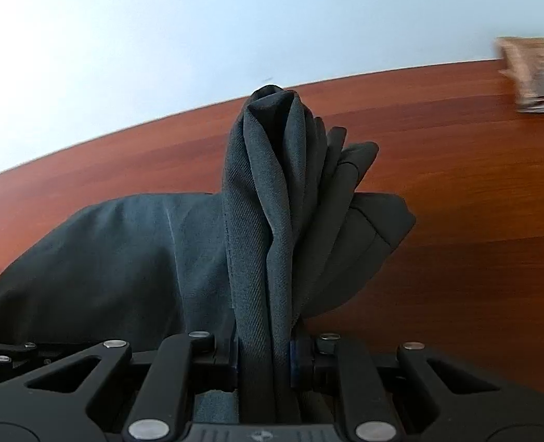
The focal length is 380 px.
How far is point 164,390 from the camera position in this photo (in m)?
0.066

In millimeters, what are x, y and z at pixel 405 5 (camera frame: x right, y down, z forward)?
(169, -268, 402)

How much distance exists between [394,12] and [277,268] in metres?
0.437

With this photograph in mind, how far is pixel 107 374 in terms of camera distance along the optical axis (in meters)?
0.069

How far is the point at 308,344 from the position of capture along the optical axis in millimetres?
98

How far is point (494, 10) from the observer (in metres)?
0.380

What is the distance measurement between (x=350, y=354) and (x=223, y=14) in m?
0.484

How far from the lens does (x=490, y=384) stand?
0.065 meters

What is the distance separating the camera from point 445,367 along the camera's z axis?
7.7 centimetres

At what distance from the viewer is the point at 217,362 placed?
0.290ft

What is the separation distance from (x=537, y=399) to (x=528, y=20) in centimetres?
53.8

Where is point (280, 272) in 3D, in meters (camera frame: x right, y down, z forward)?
(0.002, 0.015, 0.111)

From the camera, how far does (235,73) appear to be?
0.516 m

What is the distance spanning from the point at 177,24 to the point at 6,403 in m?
0.522

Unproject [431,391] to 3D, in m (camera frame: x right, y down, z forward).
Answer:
(0.031, 0.033, 0.064)

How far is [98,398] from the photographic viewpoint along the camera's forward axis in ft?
0.203
